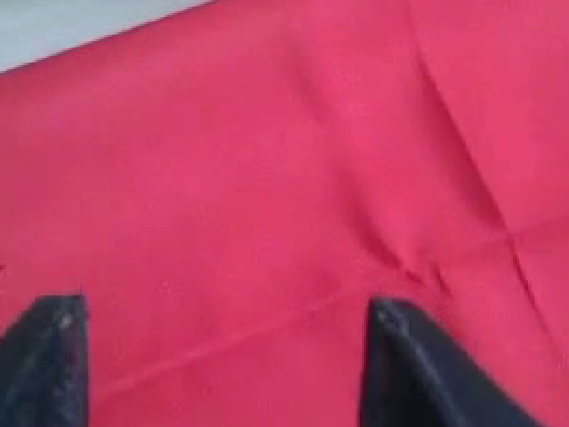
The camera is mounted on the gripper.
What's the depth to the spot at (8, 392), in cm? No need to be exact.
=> 9cm
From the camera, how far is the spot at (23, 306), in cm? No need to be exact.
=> 37cm
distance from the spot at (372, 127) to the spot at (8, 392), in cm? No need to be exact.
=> 33cm
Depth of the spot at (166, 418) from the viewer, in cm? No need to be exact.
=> 37cm
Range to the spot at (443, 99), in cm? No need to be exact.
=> 42cm
